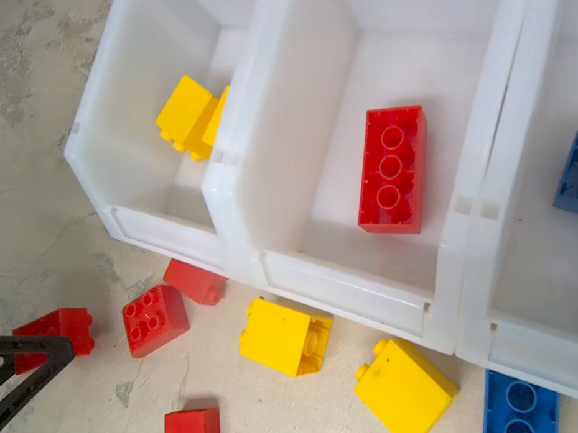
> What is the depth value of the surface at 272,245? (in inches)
9.6
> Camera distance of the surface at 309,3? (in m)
0.231
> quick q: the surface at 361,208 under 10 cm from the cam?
No
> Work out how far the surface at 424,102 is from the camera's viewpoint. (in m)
0.252
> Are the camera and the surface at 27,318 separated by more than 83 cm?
No
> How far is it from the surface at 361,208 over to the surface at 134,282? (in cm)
20.0
